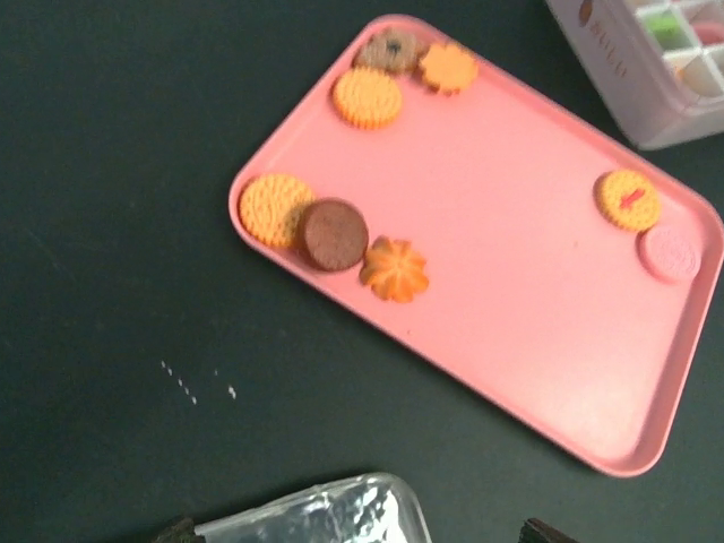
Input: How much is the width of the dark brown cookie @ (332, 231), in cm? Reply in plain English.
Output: Probably around 4.2 cm.
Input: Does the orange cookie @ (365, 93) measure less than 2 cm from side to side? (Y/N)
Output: N
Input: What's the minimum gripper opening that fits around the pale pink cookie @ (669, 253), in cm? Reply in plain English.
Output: Something like 4.5 cm.
